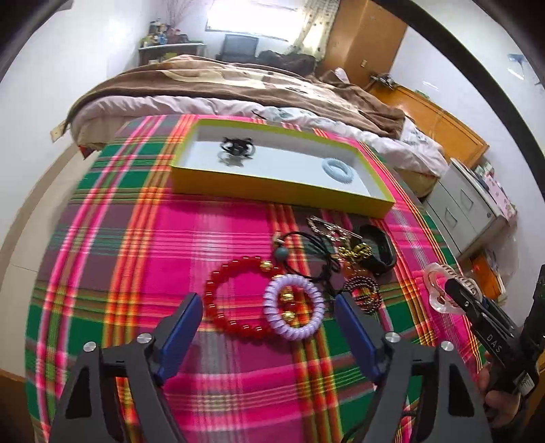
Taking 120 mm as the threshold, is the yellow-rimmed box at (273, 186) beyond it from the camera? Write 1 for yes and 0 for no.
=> 1
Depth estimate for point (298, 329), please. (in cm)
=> 14.1
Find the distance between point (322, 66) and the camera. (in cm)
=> 191.2
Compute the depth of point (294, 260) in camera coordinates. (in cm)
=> 19.2
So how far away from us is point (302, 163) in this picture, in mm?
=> 305
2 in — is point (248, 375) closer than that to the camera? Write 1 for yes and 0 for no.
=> 0
